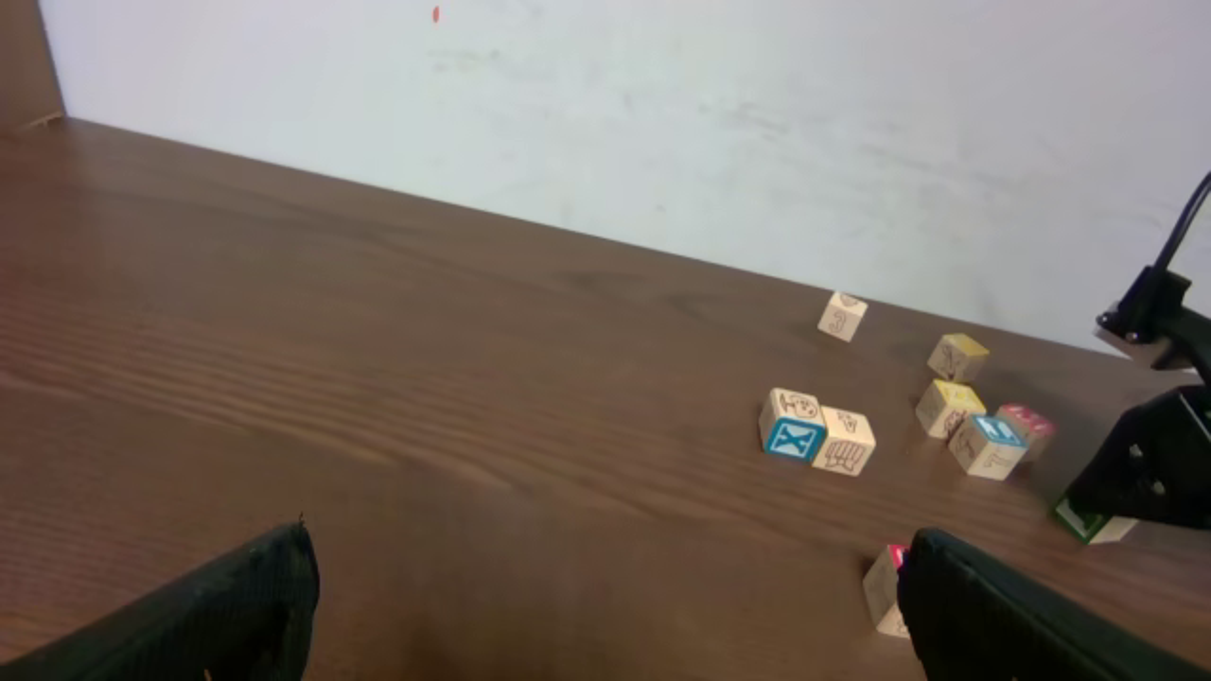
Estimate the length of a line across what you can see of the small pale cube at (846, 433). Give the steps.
True span ≈ 3.6 cm
Edge pixels: (839, 471), (851, 413)
Span in pixels = sqrt((851 - 839)^2 + (471 - 413)^2) = 59 px
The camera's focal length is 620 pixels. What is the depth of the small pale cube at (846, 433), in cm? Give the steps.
Depth = focal length * true span / span in pixels = 620 * 3.6 / 59 = 37.8 cm
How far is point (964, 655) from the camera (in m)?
0.08
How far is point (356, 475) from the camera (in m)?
0.30
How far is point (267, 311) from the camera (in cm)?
40.3
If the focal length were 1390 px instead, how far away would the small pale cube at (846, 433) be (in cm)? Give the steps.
Depth = focal length * true span / span in pixels = 1390 * 3.6 / 59 = 84.8 cm
